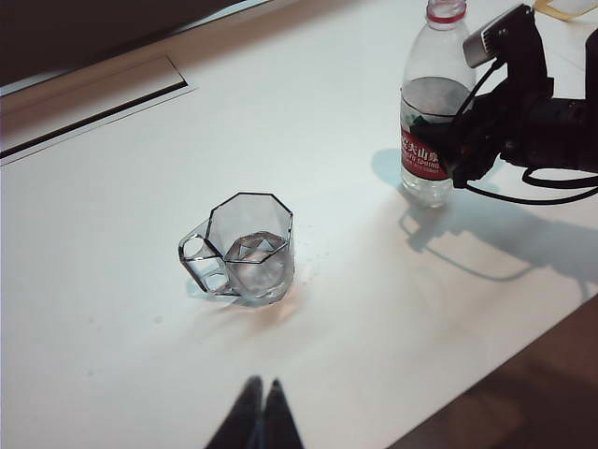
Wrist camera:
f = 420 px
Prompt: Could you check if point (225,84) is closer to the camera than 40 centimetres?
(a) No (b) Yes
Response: a

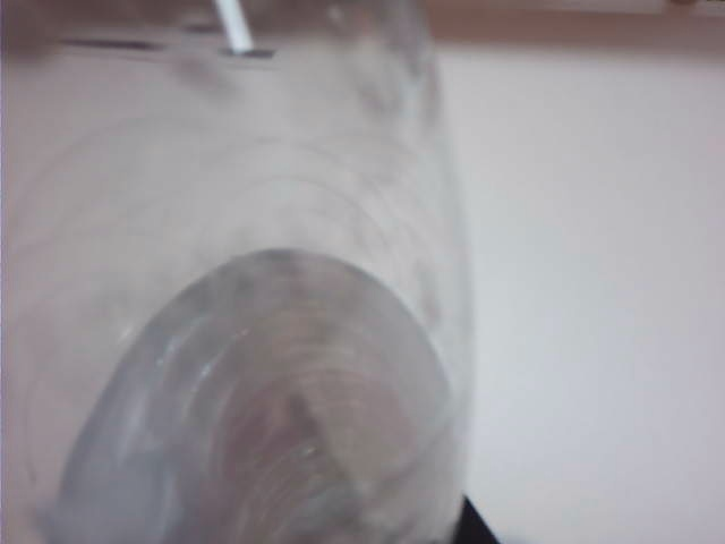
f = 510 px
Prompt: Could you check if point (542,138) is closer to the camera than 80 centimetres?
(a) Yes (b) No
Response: a

